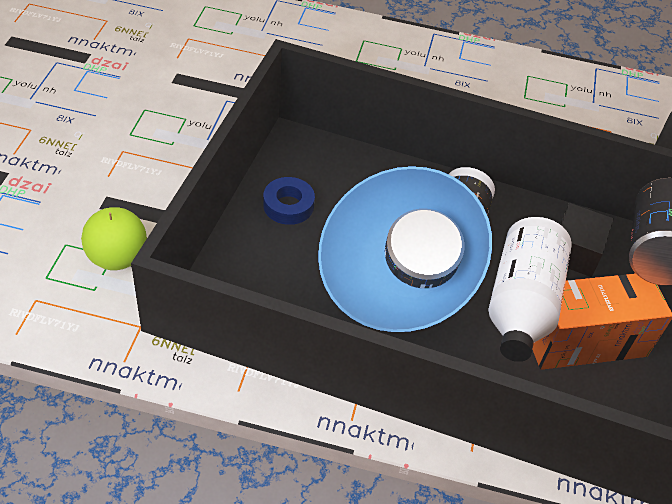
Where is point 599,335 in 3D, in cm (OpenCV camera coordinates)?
(28.2, 8.9, 95.0)

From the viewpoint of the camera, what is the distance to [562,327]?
0.925 metres

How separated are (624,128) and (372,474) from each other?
2.643ft

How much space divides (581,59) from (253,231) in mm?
615

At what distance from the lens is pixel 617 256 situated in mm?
1103

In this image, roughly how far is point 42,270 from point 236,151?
0.872ft

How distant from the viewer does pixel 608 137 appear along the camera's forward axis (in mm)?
1067

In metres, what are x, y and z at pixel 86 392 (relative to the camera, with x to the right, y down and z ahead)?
(-0.266, 0.150, 0.944)

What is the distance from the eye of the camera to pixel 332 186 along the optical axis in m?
1.140

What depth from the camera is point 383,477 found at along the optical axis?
167.9cm

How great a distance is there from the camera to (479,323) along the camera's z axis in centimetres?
101.9

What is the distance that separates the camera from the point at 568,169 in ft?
3.667

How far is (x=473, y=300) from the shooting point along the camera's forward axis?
40.95 inches

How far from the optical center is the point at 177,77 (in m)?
1.256

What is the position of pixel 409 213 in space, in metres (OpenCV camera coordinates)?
(0.081, -0.042, 0.976)

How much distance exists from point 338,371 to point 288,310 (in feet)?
0.299

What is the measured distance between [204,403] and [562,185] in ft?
1.763
